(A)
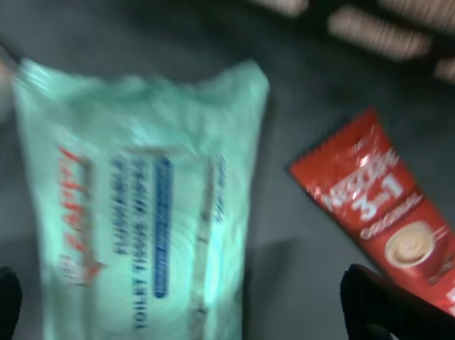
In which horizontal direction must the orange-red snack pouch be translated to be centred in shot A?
left
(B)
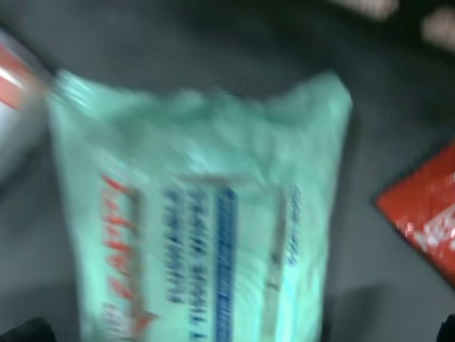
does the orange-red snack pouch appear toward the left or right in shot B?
right
